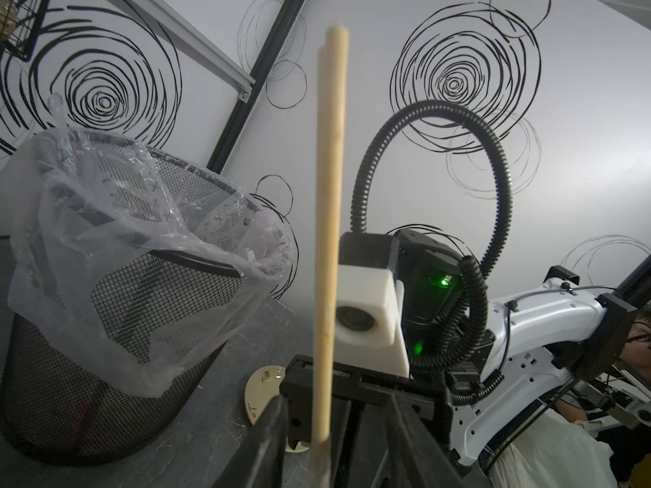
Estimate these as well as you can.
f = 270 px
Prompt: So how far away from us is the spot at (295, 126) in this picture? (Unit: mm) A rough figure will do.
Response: Seen from the camera, the spot at (295, 126) lies at a depth of 749 mm.

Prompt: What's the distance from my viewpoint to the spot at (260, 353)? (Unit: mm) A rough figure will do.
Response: The range from the camera to the spot at (260, 353) is 566 mm.

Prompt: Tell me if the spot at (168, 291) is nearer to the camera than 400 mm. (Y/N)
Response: Y

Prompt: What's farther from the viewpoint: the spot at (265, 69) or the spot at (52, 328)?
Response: From the camera's viewpoint, the farther of the spot at (265, 69) and the spot at (52, 328) is the spot at (265, 69).

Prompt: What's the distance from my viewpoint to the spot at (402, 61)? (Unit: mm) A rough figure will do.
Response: The camera depth at the spot at (402, 61) is 661 mm.

